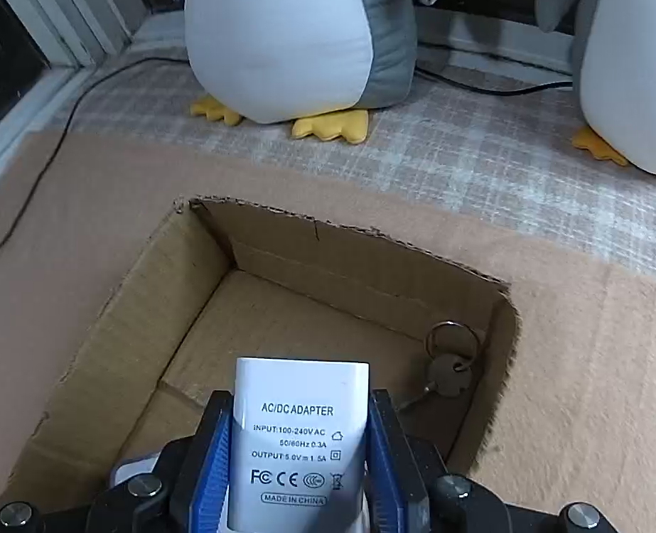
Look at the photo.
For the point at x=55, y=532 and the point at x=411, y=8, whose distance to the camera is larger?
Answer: The point at x=411, y=8
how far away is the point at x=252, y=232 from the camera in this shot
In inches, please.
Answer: 8.6 inches
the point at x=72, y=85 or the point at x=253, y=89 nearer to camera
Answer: The point at x=253, y=89
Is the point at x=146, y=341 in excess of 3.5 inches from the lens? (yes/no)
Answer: Yes
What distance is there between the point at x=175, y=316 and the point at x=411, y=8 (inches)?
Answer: 10.3 inches
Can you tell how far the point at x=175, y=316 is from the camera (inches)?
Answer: 8.9 inches
